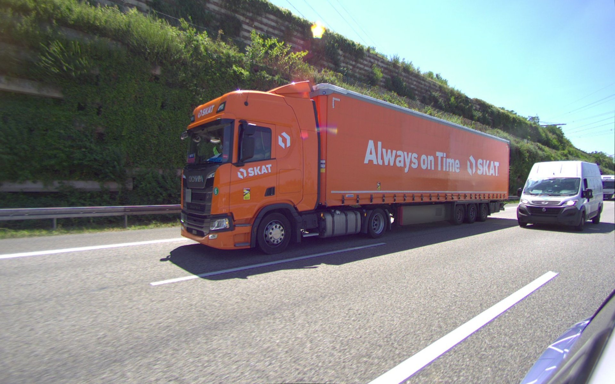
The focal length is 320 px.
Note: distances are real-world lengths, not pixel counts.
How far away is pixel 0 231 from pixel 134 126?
6.61m

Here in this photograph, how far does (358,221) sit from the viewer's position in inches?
353

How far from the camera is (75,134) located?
12644mm

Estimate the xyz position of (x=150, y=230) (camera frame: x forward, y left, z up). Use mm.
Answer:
(10393, 5006, -1320)

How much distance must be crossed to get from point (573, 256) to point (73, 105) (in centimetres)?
1736

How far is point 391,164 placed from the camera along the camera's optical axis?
32.3 feet

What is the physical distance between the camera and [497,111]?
2326 inches

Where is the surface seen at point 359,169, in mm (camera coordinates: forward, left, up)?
(8880, -1578, 510)

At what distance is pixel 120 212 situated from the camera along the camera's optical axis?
11.0 meters

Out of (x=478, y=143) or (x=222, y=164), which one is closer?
(x=222, y=164)

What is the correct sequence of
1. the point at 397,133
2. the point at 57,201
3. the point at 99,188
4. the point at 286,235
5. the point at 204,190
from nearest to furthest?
the point at 286,235 → the point at 204,190 → the point at 397,133 → the point at 57,201 → the point at 99,188

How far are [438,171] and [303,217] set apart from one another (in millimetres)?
6459

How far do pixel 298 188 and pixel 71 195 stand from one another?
34.2 ft

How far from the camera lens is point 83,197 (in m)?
12.9

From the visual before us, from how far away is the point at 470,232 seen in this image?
10619 millimetres

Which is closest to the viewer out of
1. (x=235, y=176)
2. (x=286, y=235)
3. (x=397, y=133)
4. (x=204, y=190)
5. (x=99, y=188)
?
(x=235, y=176)

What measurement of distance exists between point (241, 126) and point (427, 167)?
7.29m

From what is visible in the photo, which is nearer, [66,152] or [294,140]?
[294,140]

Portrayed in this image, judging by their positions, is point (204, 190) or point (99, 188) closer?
point (204, 190)

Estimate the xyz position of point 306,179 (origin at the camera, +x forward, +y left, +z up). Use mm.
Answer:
(7667, -64, 217)

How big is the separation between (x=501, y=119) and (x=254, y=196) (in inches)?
2701

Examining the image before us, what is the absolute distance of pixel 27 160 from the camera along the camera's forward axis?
39.0 ft

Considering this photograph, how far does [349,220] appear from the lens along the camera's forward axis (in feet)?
28.7
